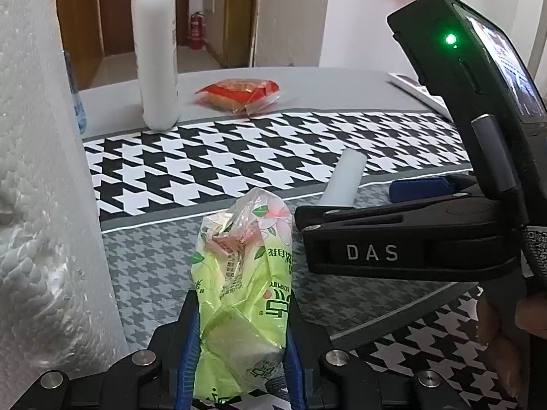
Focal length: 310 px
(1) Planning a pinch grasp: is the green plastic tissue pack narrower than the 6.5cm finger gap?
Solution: yes
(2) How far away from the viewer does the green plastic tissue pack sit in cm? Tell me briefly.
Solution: It's roughly 11.9cm from the lens.
